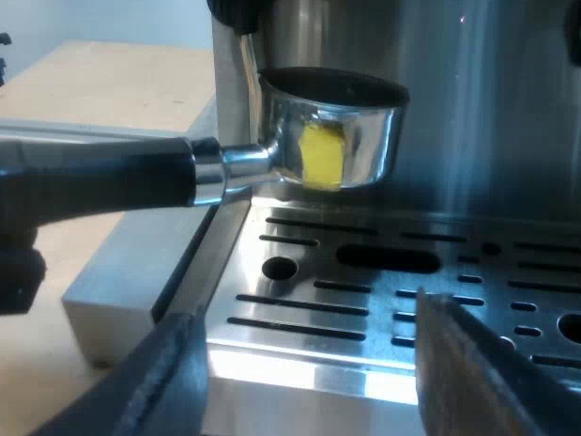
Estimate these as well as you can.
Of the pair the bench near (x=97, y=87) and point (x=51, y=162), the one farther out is the bench near (x=97, y=87).
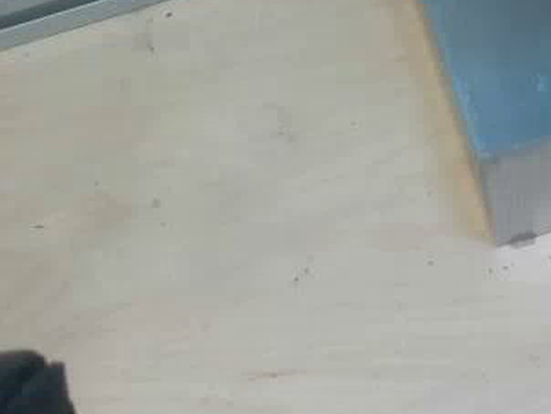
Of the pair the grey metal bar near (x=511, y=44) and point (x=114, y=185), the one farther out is point (x=114, y=185).
